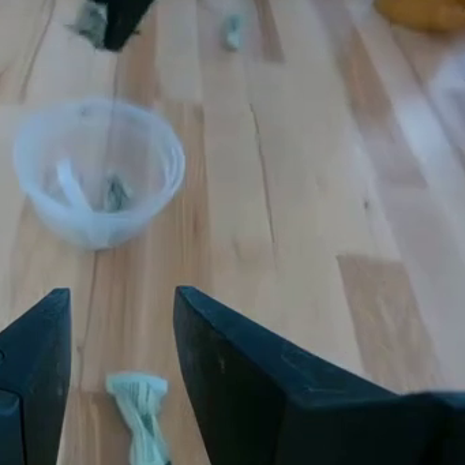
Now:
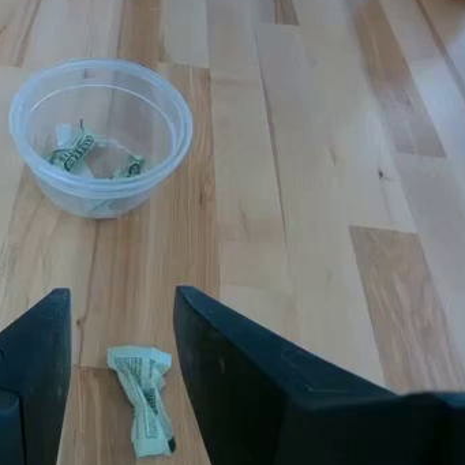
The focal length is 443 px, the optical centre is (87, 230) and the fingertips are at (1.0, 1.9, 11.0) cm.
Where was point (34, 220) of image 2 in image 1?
[35, 251]
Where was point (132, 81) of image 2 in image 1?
[129, 119]
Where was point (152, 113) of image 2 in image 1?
[147, 149]
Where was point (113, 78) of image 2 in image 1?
[111, 116]
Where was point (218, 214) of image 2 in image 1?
[212, 243]
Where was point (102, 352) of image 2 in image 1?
[102, 378]
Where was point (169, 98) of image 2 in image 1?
[163, 135]
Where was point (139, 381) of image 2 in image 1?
[137, 406]
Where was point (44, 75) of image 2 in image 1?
[45, 113]
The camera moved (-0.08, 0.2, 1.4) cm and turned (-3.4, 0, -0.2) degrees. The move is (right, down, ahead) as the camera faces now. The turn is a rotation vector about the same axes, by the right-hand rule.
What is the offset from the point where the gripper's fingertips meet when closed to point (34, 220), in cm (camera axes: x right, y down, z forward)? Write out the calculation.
Same point in image 1: (35, 251)
Lens distortion: small
With the camera's turn undone = (35, 251) rotated by (3.4, 0, 0.2) degrees = (35, 225)
Disparity in y = 225 − 220 = 5 px, too small to triangulate
Estimated depth ≈ 27.9 cm
Right of the camera = (x − centre x) × depth ÷ focal length = (34 − 87) × 27.9 ÷ 443 = -3.3 cm
Down from the camera = (y − centre y) × depth ÷ focal length = (220 − 230) × 27.9 ÷ 443 = -0.6 cm
Offset = (right, down, depth) − fingertips = (-3.3, -0.6, 27.9) − (1.0, 1.9, 11.0) = (-4.3, -2.5, 16.9) cm
If I closed now, would that point be between the fingertips? no
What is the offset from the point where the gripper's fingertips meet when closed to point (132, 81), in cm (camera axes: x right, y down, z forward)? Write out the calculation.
Same point in image 1: (129, 119)
Lens distortion: small
With the camera's turn undone = (129, 119) rotated by (3.4, 0, 0.2) degrees = (130, 91)
Disparity in y = 91 − 81 = 10 px
Pixels from centre = 91 − 230 = -139 px
Depth = (focal length × move down − pixels from centre × move ahead) ÷ disparity = (443 × 0.2 − (-139) × 1.4) ÷ 10 = (88.6 − (-194.6)) ÷ 10 = 283.2 ÷ 10 = 28.3 cm
Right of the camera = (x − centre x) × depth ÷ focal length = (132 − 87) × 28.3 ÷ 443 = 2.9 cm
Down from the camera = (y − centre y) × depth ÷ focal length = (81 − 230) × 28.3 ÷ 443 = -9.5 cm
Offset = (right, down, depth) − fingertips = (2.9, -9.5, 28.3) − (1.0, 1.9, 11.0) = (1.9, -11.4, 17.3) cm
If I closed now, would that point be between the fingertips? no
